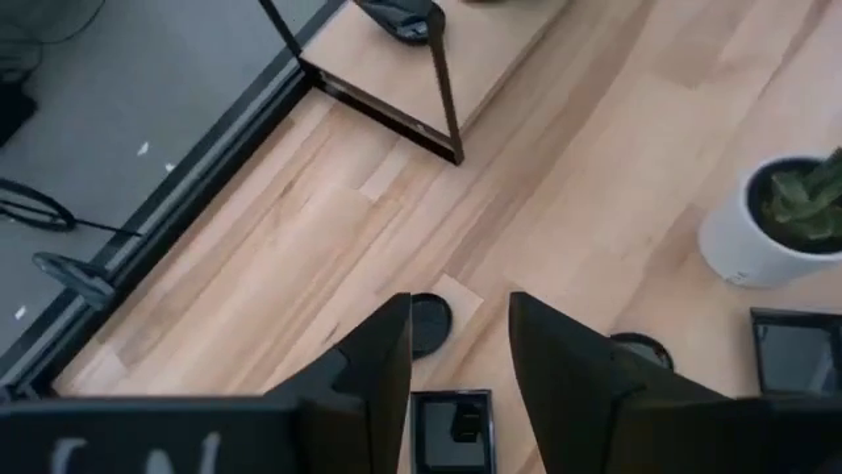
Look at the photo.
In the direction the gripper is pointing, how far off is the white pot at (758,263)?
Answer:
164 millimetres
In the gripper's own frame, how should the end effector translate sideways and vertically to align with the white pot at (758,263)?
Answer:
right 213 millimetres, down 55 millimetres
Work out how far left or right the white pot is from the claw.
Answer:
right 213 millimetres
